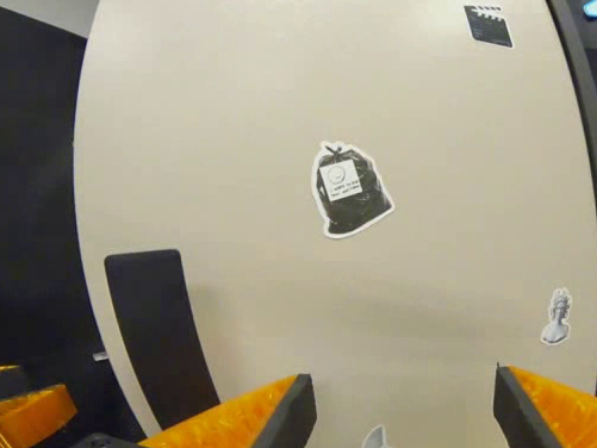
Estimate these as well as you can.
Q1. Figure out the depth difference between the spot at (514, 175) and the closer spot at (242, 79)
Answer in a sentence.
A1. It's 4 cm deeper.

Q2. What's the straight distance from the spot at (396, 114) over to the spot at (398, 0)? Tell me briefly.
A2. 10 cm or so.

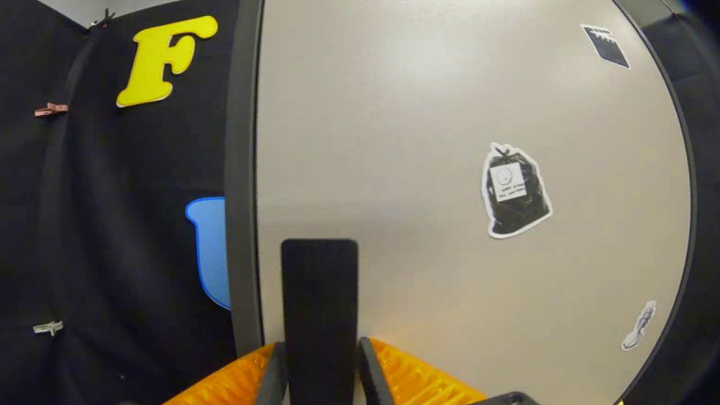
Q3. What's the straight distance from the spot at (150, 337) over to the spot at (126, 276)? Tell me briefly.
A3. 17 cm or so.

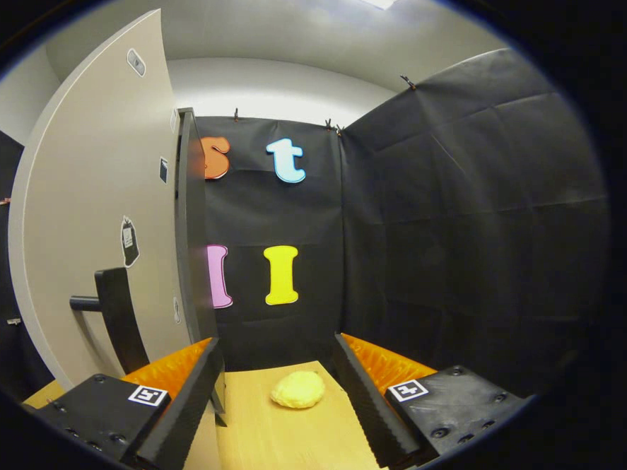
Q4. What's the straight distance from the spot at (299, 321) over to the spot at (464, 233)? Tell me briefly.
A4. 84 cm or so.

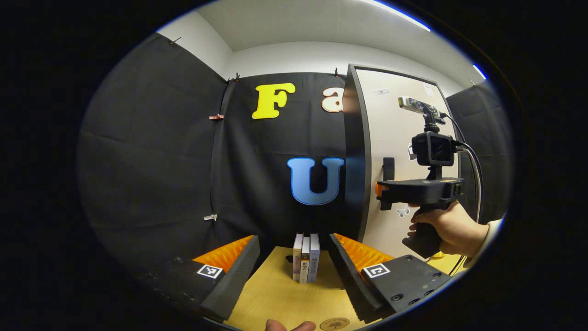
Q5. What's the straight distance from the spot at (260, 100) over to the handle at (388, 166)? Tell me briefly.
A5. 89 cm or so.

